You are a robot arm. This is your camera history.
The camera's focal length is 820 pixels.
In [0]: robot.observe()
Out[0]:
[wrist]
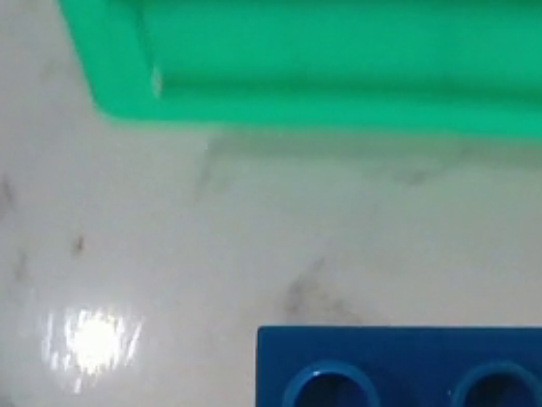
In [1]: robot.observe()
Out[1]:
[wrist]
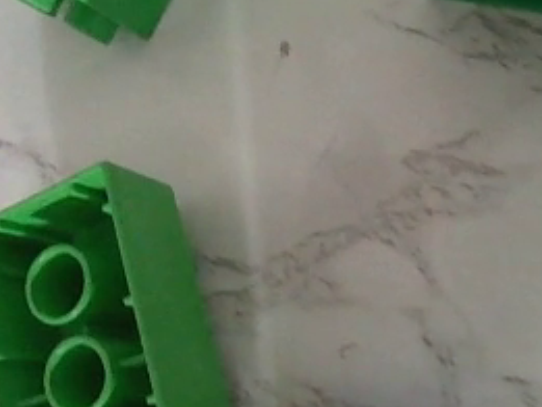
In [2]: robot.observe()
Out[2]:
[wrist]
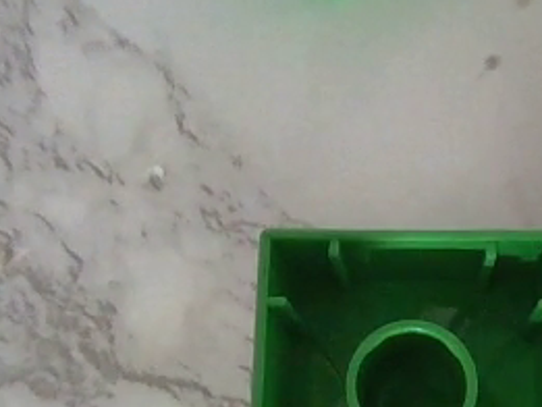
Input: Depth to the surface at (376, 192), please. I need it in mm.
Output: 137 mm
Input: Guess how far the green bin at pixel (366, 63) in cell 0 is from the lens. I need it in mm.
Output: 160 mm
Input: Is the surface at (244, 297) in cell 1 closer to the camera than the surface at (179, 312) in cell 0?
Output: Yes
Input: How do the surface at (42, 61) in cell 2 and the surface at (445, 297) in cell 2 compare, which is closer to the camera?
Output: The surface at (445, 297) in cell 2
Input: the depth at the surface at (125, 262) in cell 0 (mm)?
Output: 208 mm
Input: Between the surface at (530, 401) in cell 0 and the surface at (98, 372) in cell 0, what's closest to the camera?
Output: The surface at (530, 401) in cell 0
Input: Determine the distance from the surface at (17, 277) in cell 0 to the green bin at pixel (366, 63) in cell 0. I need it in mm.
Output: 109 mm
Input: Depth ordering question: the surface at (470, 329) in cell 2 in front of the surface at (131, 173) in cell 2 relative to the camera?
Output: Yes
